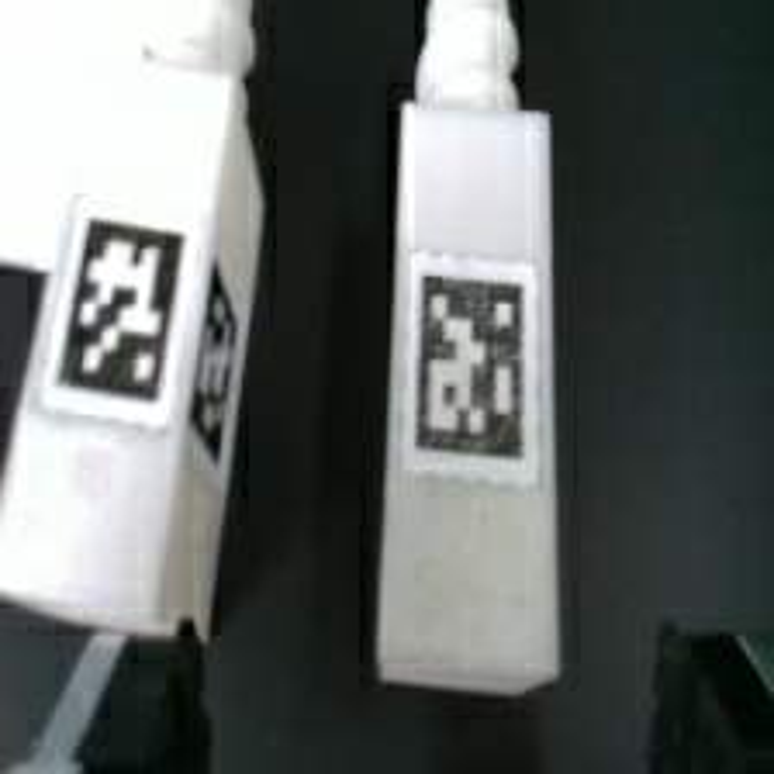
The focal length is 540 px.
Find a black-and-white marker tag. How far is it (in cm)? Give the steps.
Position in the image: (471, 392)
Endpoints: (409, 367), (537, 367)
Span in the image = 537 − 409 = 128 px
Actual span ≈ 2.3 cm
Depth = focal length × actual span ÷ span in the image = 540 × 2.3 ÷ 128 = 9.7 cm
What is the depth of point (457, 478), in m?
0.095
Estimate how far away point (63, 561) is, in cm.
9.2
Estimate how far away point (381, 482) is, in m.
0.126
